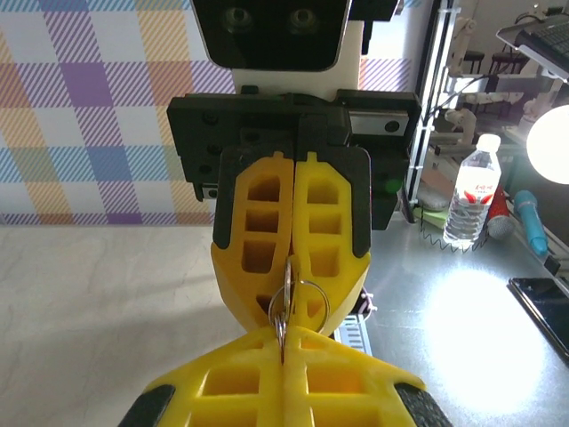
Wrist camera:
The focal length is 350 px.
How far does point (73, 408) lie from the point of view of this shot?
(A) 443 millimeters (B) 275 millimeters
(A) 443 millimeters

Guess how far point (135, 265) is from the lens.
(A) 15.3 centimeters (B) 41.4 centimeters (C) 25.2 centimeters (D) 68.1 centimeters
(D) 68.1 centimeters

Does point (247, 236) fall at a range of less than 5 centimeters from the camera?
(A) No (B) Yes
(A) No

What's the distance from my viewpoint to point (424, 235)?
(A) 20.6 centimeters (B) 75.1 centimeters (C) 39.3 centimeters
(B) 75.1 centimeters

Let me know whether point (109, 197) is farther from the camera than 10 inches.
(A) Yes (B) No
(A) Yes

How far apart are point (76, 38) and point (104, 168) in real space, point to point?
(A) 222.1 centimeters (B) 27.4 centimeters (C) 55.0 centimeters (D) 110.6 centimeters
(B) 27.4 centimeters

